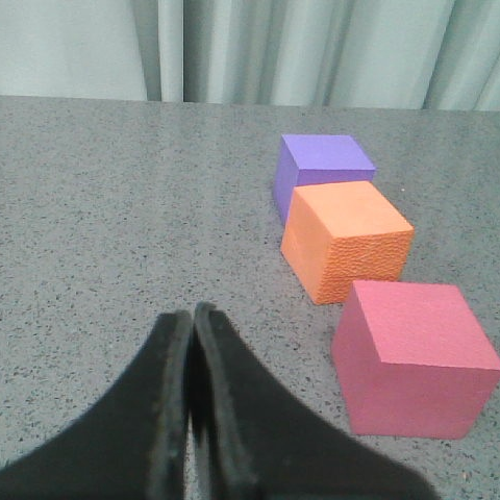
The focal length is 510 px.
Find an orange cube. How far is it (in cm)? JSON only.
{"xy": [346, 233], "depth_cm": 32.3}
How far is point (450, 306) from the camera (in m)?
0.274
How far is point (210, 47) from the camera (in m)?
0.615
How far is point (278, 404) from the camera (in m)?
0.077
